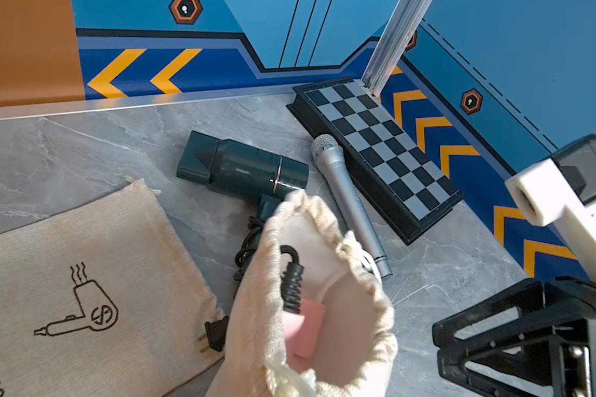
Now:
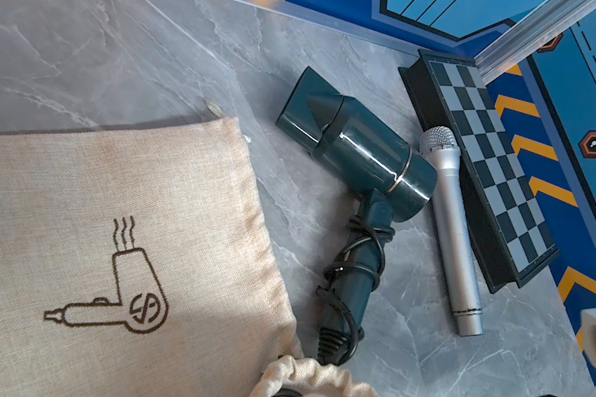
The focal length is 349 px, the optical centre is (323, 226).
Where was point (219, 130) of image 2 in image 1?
[131, 190]
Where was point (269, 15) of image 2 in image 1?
[167, 107]
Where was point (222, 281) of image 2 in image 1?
[156, 286]
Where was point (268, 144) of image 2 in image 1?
[180, 192]
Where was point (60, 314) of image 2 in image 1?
[45, 330]
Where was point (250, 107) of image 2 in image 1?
[161, 171]
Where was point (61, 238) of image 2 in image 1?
[37, 286]
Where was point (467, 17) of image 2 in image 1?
[335, 49]
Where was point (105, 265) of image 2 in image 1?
[69, 295]
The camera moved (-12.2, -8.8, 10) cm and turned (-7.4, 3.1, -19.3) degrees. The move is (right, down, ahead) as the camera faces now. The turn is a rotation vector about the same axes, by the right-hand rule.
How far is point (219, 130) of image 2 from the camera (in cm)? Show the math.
In image 1: (131, 190)
Lens distortion: small, but non-square pixels can throw off triangulation
Depth by eye ≈ 26.9 cm
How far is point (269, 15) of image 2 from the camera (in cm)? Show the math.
In image 1: (167, 107)
Lens distortion: small, but non-square pixels can throw off triangulation
Depth by eye ≈ 37.5 cm
